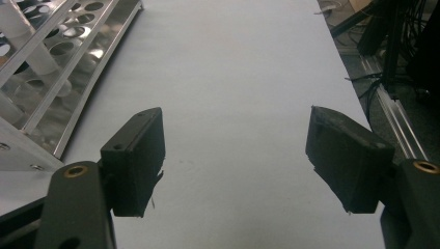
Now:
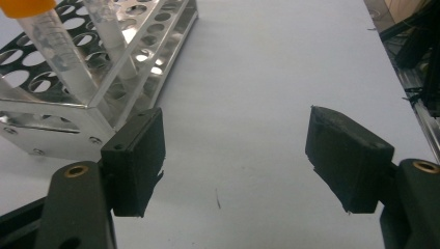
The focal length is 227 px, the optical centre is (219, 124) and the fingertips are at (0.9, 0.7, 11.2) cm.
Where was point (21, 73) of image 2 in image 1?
out of view
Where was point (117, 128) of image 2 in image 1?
[28, 129]
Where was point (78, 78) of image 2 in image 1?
out of view
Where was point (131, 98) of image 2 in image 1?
[47, 94]
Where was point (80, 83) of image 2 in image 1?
out of view
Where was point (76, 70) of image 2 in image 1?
out of view
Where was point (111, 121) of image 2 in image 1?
[18, 123]
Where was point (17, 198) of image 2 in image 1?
out of view
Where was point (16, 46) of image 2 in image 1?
out of view
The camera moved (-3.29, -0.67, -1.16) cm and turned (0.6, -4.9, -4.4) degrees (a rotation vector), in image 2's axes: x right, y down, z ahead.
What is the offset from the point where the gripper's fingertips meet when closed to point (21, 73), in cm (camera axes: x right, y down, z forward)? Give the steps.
In image 1: out of view, so can't triangulate
Depth by eye ~ 14.8 cm
Right of the camera ~ -13.1 cm
Down from the camera ~ -3.4 cm
From the fingertips = (right, down, depth) - fingertips = (-13.1, -3.4, 14.8) - (0.9, 0.7, 11.2) = (-14.0, -4.1, 3.6) cm
Between the fingers? no
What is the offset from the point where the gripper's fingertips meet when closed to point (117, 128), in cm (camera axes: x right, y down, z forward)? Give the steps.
In image 1: (28, 129)
Lens distortion: small
Corrected for the turn = (28, 129) rotated by (-0.6, 4.9, 4.4) degrees = (59, 118)
Disparity in x = 59 - 117 = -58 px
Pixels from centre = 59 - 219 = -160 px
Depth = (focal length * move right - pixels from centre * move ahead) / disparity = (227 * (-3.29) - (-160) * (-1.16)) / (-58) = (-746.83 - 185.6) / (-58) = -932.43 / (-58) = 16.1 cm
Right of the camera = (x - centre x) * depth / focal length = (117 - 219) * 16.1 / 227 = -7.2 cm
Down from the camera = (y - centre y) * depth / focal length = (128 - 124) * 16.1 / 227 = 0.3 cm
From the fingertips = (right, down, depth) - fingertips = (-7.2, 0.3, 16.1) - (0.9, 0.7, 11.2) = (-8.1, -0.4, 4.9) cm
Between the fingers? no
